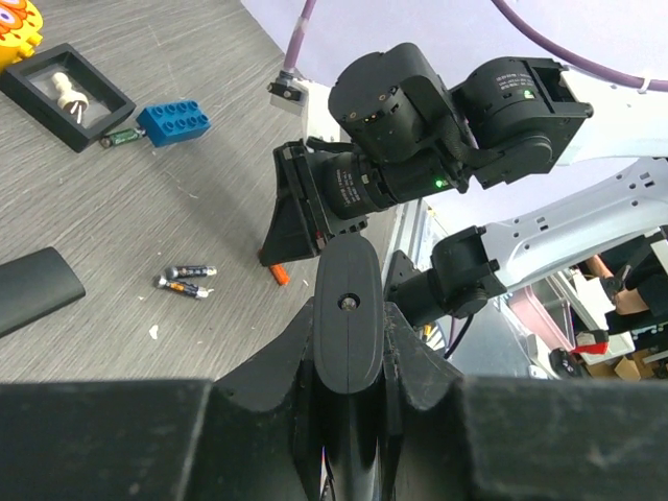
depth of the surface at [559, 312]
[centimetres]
103.6cm.
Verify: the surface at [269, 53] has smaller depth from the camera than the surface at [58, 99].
No.
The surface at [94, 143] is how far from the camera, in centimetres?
37.6cm.
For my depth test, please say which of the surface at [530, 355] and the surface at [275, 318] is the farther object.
The surface at [530, 355].
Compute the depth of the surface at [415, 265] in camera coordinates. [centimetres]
69.5cm.
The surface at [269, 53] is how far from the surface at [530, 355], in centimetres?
71.4cm.
